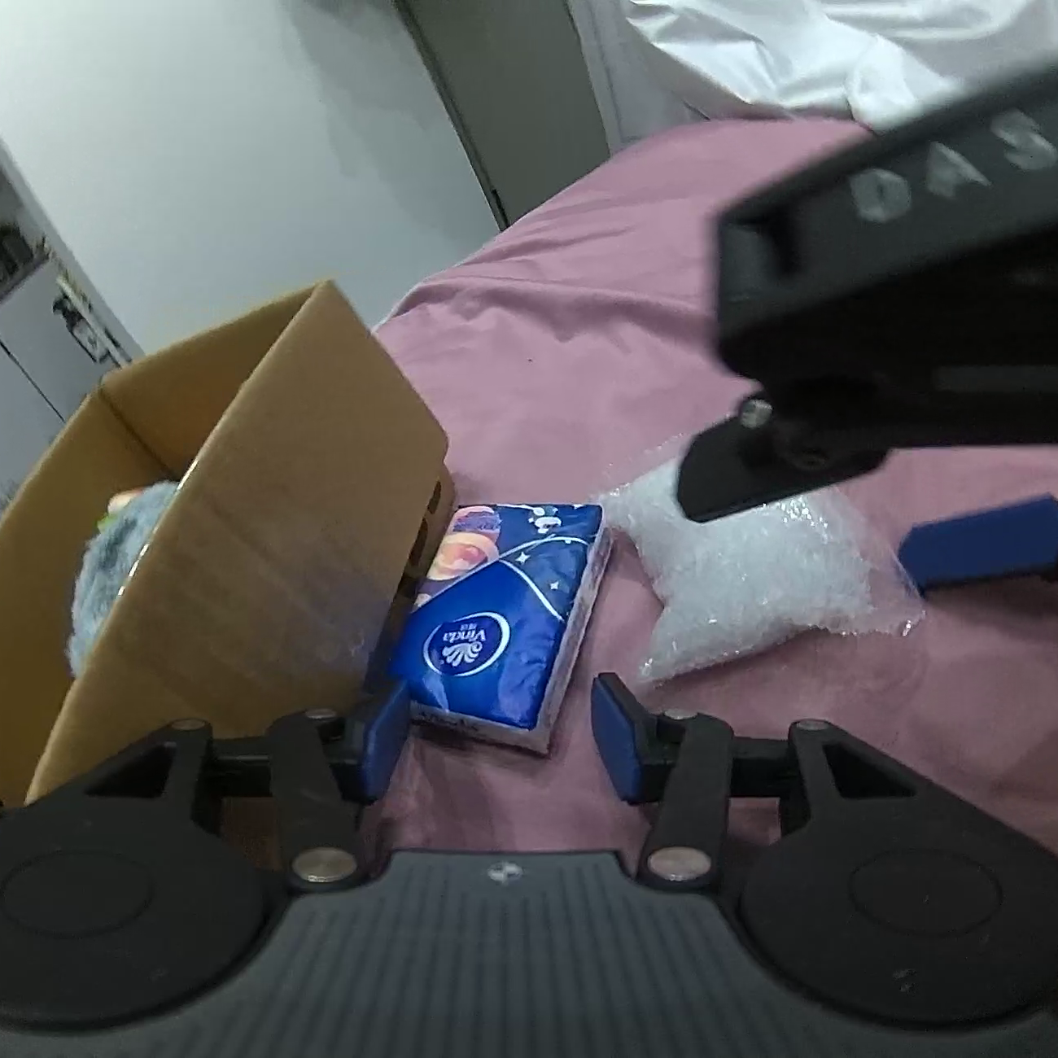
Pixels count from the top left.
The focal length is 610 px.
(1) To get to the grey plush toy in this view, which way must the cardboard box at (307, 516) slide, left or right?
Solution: left
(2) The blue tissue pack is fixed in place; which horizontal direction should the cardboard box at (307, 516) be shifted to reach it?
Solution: right
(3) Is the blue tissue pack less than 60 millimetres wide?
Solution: yes
